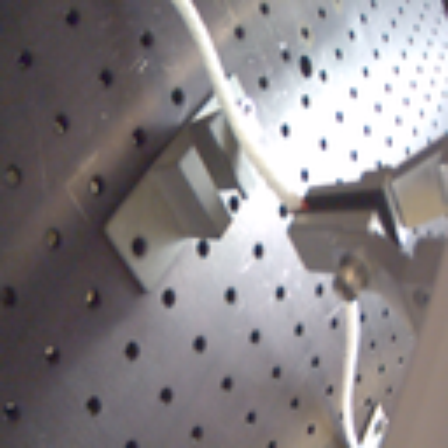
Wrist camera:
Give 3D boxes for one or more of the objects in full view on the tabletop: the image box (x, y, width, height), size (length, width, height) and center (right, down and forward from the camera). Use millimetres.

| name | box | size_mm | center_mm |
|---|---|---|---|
| gray metal bracket | [105, 98, 151, 192] | [70, 30, 29] | [-13, -12, 153] |

